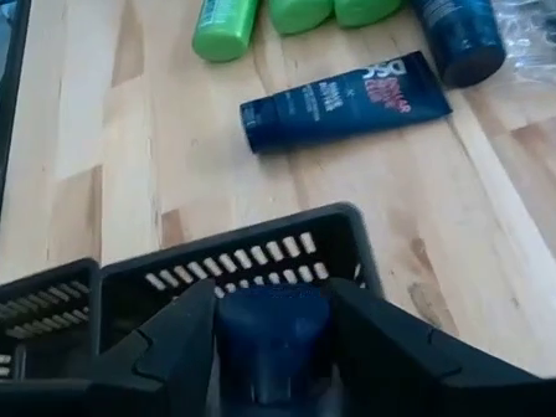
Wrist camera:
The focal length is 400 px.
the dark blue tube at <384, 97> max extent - 100 mm
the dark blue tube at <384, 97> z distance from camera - 202 mm
